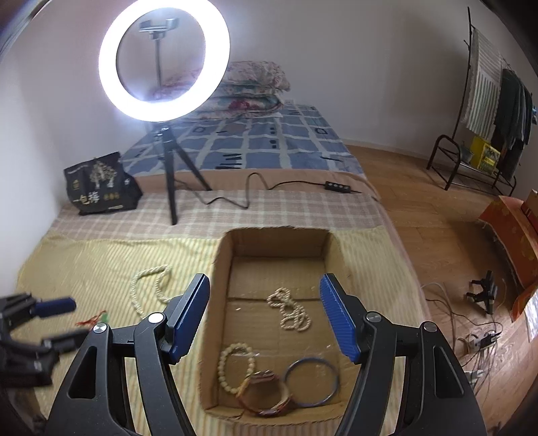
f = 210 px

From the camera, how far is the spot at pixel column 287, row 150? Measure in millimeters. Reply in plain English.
709mm, roughly.
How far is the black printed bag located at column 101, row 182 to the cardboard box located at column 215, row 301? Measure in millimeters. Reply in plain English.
It's about 436mm.
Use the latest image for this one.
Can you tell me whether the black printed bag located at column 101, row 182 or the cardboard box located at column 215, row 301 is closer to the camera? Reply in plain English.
The cardboard box sits closer.
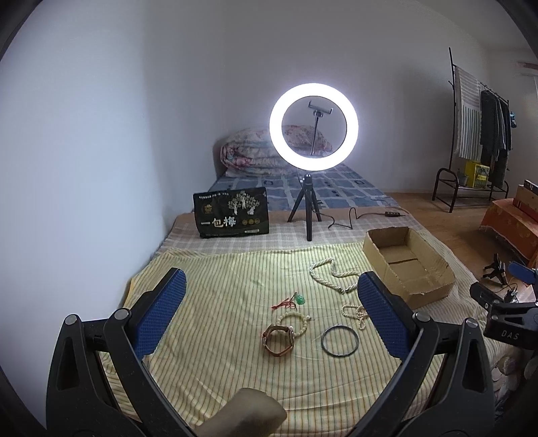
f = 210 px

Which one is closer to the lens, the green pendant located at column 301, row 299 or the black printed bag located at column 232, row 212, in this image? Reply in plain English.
It looks like the green pendant is nearer.
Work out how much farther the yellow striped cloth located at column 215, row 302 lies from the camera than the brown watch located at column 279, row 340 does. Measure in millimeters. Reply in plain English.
by 81mm
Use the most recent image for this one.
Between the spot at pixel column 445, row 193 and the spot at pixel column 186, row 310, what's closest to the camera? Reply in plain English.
The closer one is the spot at pixel column 186, row 310.
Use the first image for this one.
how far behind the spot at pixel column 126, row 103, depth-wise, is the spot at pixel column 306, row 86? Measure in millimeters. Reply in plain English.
That's about 975mm.
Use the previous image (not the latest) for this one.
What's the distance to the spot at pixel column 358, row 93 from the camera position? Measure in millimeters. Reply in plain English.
It's 1246mm away.
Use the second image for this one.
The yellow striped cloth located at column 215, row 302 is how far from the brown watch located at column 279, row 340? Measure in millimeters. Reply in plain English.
Just about 162mm.
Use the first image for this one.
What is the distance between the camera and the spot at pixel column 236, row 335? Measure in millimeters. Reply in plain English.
It's about 251mm away.
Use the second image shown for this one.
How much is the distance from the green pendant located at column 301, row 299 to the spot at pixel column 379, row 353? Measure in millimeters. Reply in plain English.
Best guess: 205mm.
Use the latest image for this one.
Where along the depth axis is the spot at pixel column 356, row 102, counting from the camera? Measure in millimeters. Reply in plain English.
Estimated at 1573mm.
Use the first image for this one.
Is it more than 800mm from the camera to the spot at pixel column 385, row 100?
yes
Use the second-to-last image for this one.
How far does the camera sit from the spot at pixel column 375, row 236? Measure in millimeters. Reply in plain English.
375mm or so.
